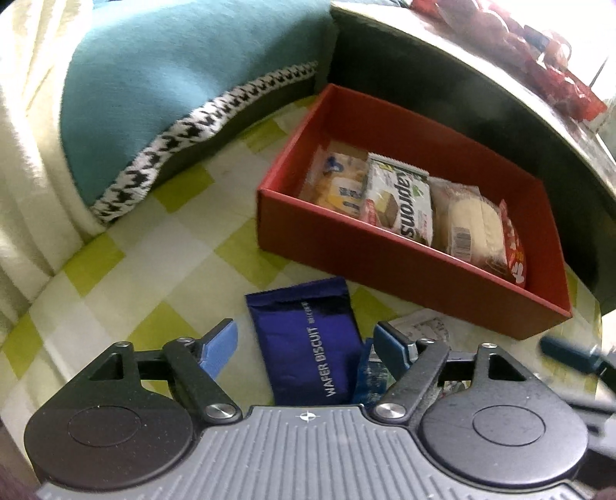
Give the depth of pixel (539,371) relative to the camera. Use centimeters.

about 21.3 centimeters

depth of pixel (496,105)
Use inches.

about 9.5 inches

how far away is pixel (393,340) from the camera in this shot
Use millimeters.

about 113 millimeters

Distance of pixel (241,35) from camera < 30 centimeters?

yes

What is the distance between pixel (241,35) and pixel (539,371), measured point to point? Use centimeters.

about 44.5 centimeters

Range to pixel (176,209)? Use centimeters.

about 23.9 centimeters

